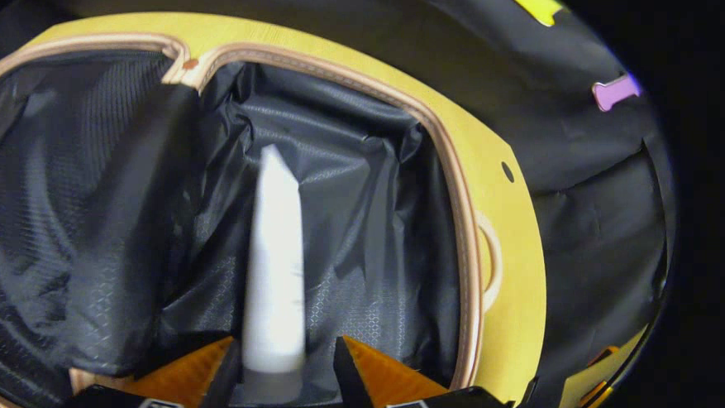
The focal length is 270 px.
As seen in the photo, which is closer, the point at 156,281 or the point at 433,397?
the point at 433,397

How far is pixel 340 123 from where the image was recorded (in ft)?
0.798

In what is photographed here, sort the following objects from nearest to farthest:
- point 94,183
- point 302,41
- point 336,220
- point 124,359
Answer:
point 124,359 → point 94,183 → point 336,220 → point 302,41

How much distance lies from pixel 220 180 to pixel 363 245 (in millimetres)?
123

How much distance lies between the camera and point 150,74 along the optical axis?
0.109 meters

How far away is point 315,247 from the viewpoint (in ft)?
0.602

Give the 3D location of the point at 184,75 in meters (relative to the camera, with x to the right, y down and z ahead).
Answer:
(-0.099, -0.095, 0.115)

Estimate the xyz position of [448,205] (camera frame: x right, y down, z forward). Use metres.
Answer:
(0.074, 0.000, 0.216)

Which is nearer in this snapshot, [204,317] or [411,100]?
[204,317]

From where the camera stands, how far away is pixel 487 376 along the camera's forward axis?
28.3 cm

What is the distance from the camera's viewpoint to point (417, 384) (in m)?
0.082

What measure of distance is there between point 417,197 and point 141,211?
21.4 cm

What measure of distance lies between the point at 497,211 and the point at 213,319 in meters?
0.442

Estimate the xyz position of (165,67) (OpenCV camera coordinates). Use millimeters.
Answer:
(-120, -113, 117)

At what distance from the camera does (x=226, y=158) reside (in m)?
0.169

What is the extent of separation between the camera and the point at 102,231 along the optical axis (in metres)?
0.065

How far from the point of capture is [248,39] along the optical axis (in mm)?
256

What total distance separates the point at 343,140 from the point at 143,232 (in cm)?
20.1

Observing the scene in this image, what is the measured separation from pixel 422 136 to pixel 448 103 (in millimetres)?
291

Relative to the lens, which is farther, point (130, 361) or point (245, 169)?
point (245, 169)

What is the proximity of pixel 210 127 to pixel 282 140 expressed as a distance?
0.200ft

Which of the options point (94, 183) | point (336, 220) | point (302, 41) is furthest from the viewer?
point (302, 41)

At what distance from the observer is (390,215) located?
0.782 ft
